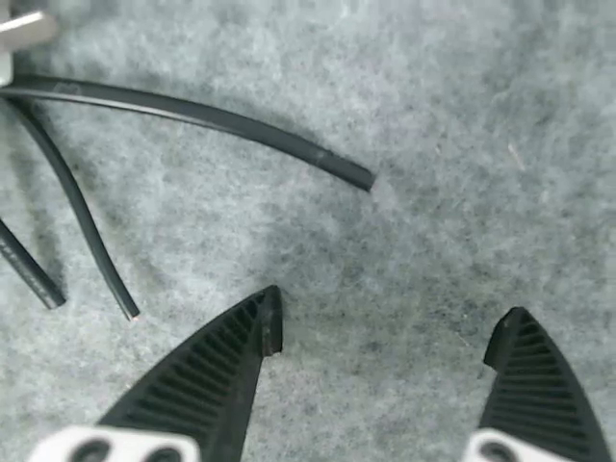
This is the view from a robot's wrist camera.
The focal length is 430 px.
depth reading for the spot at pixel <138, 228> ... 11.6 centimetres
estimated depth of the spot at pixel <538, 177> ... 11.9 centimetres
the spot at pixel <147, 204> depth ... 11.5 centimetres
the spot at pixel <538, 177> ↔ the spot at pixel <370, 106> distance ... 5.0 centimetres
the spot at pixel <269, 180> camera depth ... 11.5 centimetres
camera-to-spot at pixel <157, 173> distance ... 11.4 centimetres
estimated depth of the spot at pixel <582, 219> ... 12.2 centimetres
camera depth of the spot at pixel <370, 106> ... 11.3 centimetres
